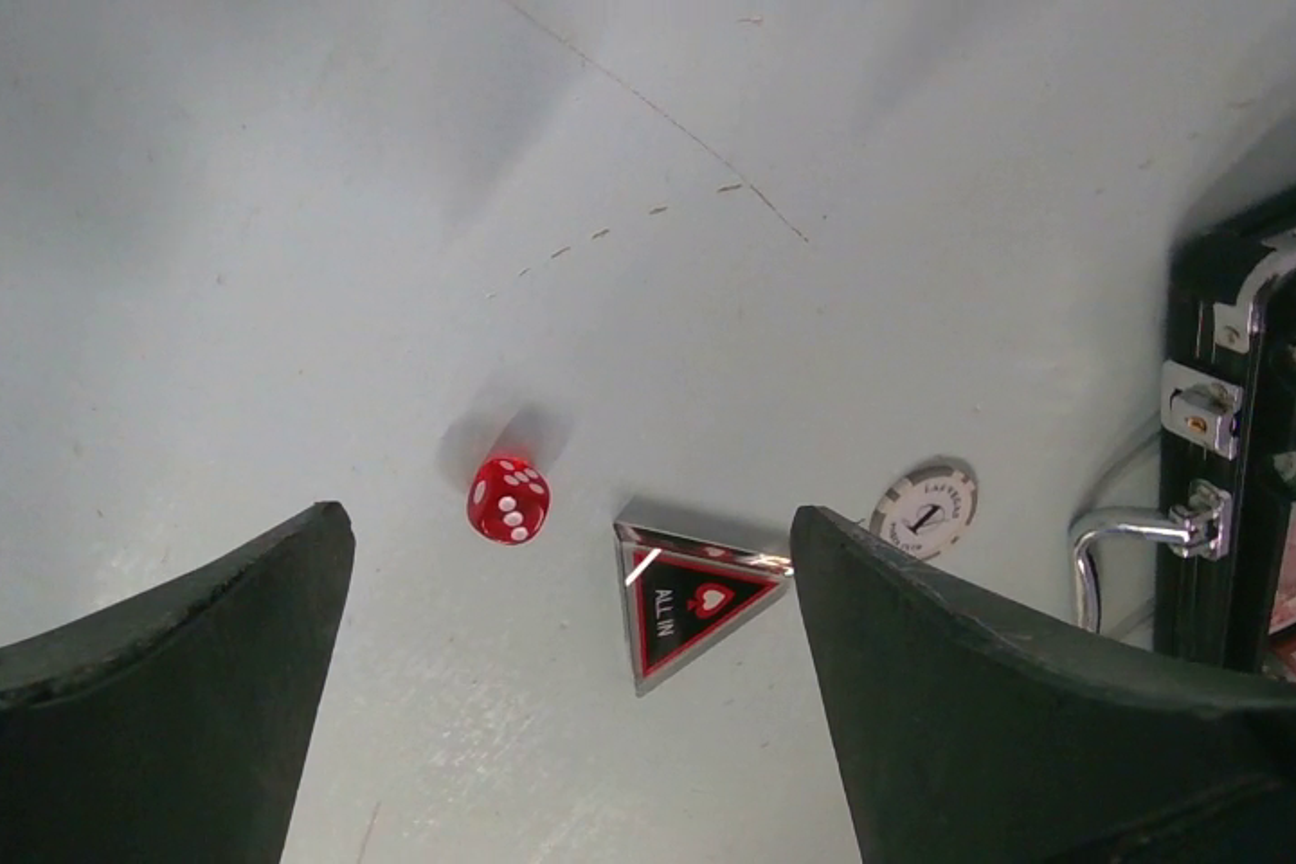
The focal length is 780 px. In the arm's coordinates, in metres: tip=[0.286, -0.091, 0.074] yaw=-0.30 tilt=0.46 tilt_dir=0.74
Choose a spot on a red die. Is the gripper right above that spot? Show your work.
Red die: pixel (510, 490)
Spot straight below the gripper: (505, 384)
Offset right in the picture: about -0.002 m
Offset up in the picture: about -0.026 m
Picture right, in the arm's axes = (cos(yaw), sin(yaw)) = (cos(-0.30), sin(-0.30)) = (0.955, -0.296)
Picture up, in the arm's axes = (-sin(yaw), cos(yaw)) = (0.296, 0.955)
Move = offset right * picture right + offset up * picture up = -0.002 * (0.955, -0.296) + (-0.026) * (0.296, 0.955) = (-0.010, -0.024) m
New position = tip + move = (0.286, -0.091) + (-0.010, -0.024) = (0.276, -0.115) m
Distance to move = sqrt((-0.010)^2 + (-0.024)^2) = 0.026 m
Lined up (within 0.02 m)? 0.026 >= 0.02, so no
